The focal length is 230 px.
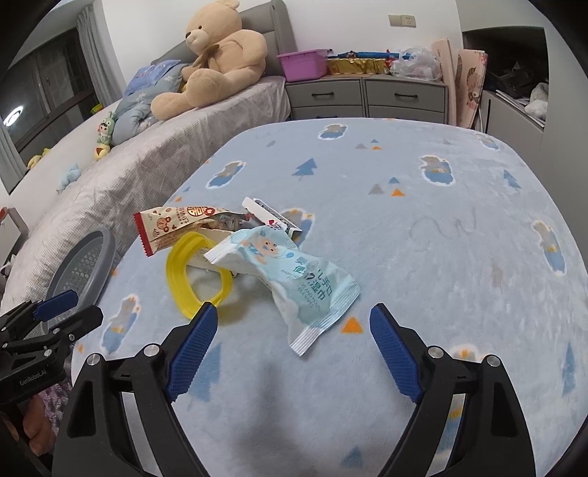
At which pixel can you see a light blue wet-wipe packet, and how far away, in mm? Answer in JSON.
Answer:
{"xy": [294, 279], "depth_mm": 152}

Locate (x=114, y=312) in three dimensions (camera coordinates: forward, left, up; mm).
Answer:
(216, 235, -88)

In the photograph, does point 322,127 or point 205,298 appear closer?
point 205,298

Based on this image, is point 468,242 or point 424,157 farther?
point 424,157

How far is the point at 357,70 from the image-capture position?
3.394 feet

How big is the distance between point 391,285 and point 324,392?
10.2 cm

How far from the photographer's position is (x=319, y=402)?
0.419 ft

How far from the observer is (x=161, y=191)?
61.2cm

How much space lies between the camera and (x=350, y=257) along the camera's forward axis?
0.674 ft

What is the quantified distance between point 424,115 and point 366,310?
1.27 metres

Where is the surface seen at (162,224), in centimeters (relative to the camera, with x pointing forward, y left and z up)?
(20.2, 13.4, 2.2)

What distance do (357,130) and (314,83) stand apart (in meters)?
0.94

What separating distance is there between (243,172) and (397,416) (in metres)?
0.39

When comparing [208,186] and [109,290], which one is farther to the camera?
[208,186]

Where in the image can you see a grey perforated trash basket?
(82, 268)

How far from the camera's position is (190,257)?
0.668ft

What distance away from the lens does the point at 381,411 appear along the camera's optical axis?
11.3 centimetres

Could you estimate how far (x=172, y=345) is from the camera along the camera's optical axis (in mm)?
75

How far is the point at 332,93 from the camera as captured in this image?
105.9 centimetres

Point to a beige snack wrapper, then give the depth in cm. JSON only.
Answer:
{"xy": [177, 226], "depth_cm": 20.6}

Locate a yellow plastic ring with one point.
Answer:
(194, 275)
